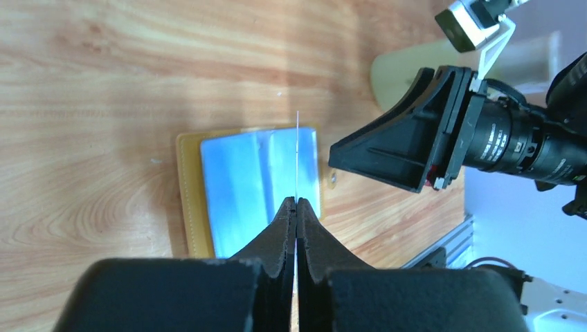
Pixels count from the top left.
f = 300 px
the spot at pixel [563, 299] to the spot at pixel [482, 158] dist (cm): 27.9
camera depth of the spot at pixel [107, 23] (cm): 17.9
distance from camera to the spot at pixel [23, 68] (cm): 15.4
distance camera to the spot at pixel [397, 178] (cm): 25.2
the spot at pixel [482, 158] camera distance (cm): 24.0
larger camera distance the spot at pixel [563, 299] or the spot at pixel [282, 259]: spot at pixel [563, 299]
